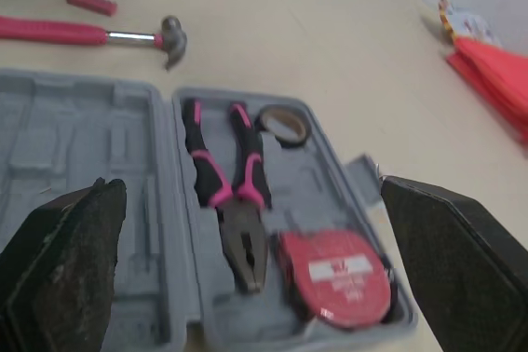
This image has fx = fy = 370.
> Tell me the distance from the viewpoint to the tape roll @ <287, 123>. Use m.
0.310 meters from the camera.
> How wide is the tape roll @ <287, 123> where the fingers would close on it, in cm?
4.5 centimeters
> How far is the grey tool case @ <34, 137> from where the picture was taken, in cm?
It's about 23.0 centimeters away.
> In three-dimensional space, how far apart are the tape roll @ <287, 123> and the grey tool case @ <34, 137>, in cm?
About 19.1 centimeters, straight-line.
